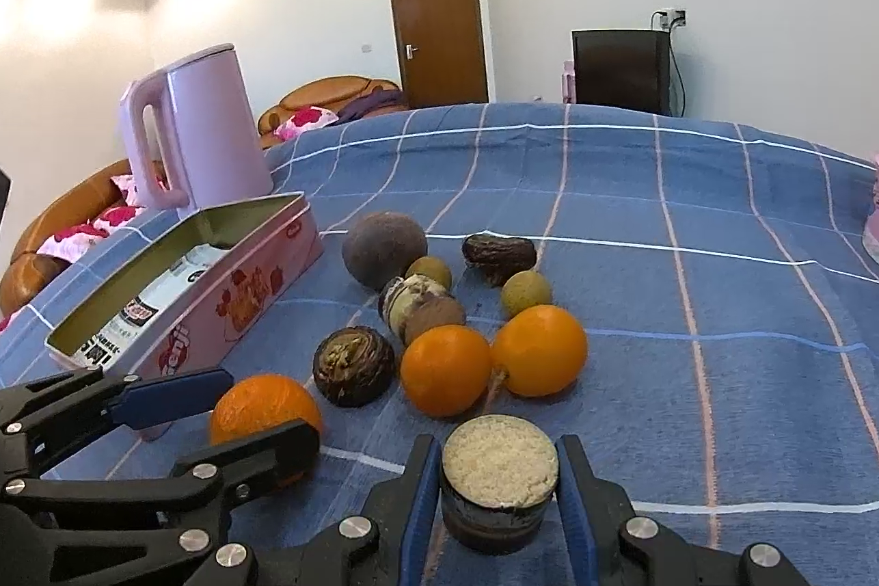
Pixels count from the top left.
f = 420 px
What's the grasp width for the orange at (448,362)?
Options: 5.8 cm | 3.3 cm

3.3 cm

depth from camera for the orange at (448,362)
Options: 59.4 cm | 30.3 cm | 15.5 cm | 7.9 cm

15.5 cm

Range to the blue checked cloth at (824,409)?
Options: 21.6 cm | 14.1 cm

14.1 cm

